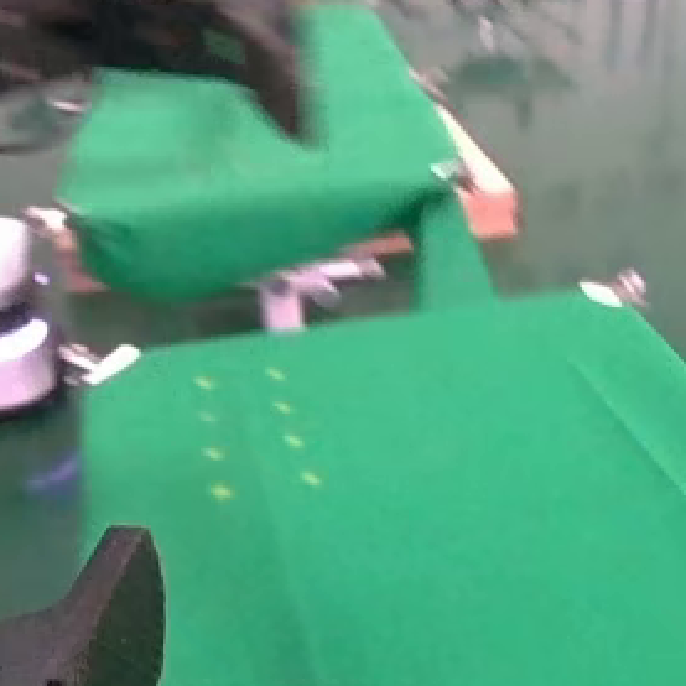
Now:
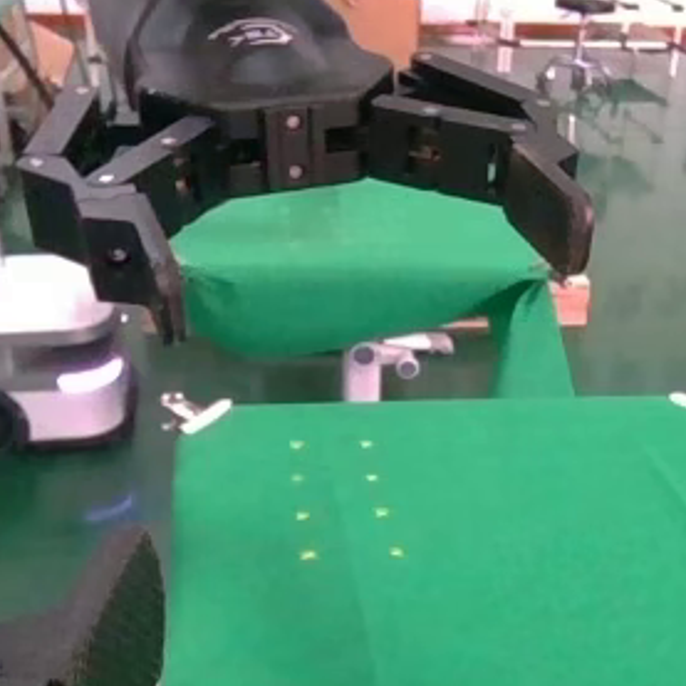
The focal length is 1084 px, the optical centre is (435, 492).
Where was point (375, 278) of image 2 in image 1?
[279, 205]
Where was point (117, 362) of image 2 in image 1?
[39, 325]
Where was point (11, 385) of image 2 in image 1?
out of view
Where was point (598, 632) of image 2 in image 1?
[522, 536]
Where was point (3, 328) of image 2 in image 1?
out of view
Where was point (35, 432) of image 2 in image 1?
out of view
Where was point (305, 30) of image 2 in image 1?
out of view
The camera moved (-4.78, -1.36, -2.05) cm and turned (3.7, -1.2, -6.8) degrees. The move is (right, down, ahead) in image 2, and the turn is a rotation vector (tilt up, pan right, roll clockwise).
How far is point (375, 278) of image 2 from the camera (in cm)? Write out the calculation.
Same point in image 1: (279, 205)
Lens distortion: small
With the camera's turn undone = (279, 205) rotated by (-3.7, 1.2, 6.8) degrees = (335, 264)
Parallax in x = 335 - 375 = -40 px
Pixels from centre = 335 - 435 = -100 px
Depth = (focal length * move right - pixels from centre * move ahead) / parallax = (1084 * (-4.78) - (-100) * (-2.05)) / (-40) = (-5181.52 - 205) / (-40) = -5386.52 / (-40) = 134.7 cm
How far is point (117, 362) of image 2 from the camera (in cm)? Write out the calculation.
Same point in image 1: (39, 325)
Lens distortion: small
With the camera's turn undone = (39, 325) rotated by (-3.7, 1.2, 6.8) degrees = (86, 353)
Parallax in x = 86 - 117 = -31 px
Pixels from centre = 86 - 435 = -349 px
Depth = (focal length * move right - pixels from centre * move ahead) / parallax = (1084 * (-4.78) - (-349) * (-2.05)) / (-31) = (-5181.52 - 715.45) / (-31) = -5896.97 / (-31) = 190.2 cm
